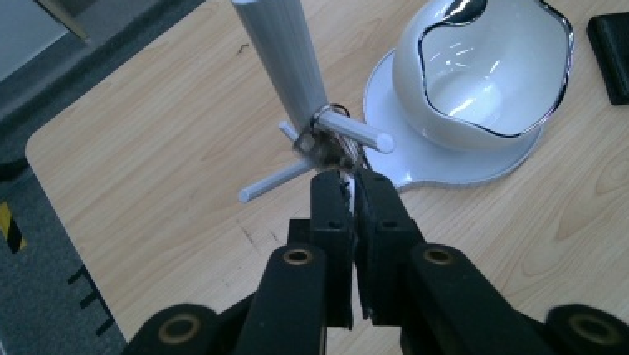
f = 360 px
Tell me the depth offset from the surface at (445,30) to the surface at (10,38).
about 855mm
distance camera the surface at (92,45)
about 1269mm
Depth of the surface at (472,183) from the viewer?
about 323mm
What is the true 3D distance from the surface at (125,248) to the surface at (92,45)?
about 1216mm
